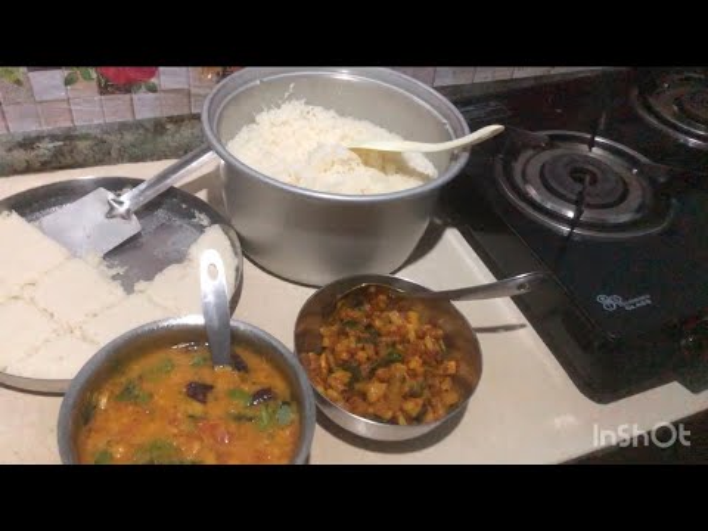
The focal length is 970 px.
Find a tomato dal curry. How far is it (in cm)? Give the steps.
Pixel: (189, 412)
Edges: (83, 415), (295, 406)
Apparent size = sqrt((295 - 83)^2 + (415 - 406)^2) = 212 px
True size ≈ 16.1 cm
Distance from the camera = focal length * true size / apparent size = 970 * 16.1 / 212 = 73.7 cm
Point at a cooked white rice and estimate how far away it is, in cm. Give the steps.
Pixel: (325, 152)
Edges: (238, 133), (435, 176)
Apparent size = sqrt((435 - 238)^2 + (176 - 133)^2) = 202 px
True size ≈ 18.6 cm
Distance from the camera = focal length * true size / apparent size = 970 * 18.6 / 202 = 89.3 cm
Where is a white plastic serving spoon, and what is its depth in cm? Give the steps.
Pixel: (429, 146)
Edges: (348, 148), (503, 129)
Apparent size = sqrt((503 - 348)^2 + (148 - 129)^2) = 156 px
True size ≈ 13.4 cm
Distance from the camera = focal length * true size / apparent size = 970 * 13.4 / 156 = 83.3 cm
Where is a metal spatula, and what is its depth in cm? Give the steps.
Pixel: (114, 210)
Edges: (56, 241), (214, 154)
Apparent size = sqrt((214 - 56)^2 + (241 - 154)^2) = 180 px
True size ≈ 16.3 cm
Distance from the camera = focal length * true size / apparent size = 970 * 16.3 / 180 = 87.8 cm
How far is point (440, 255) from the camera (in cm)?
93.9
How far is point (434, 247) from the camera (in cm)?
94.7
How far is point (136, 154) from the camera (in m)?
0.962
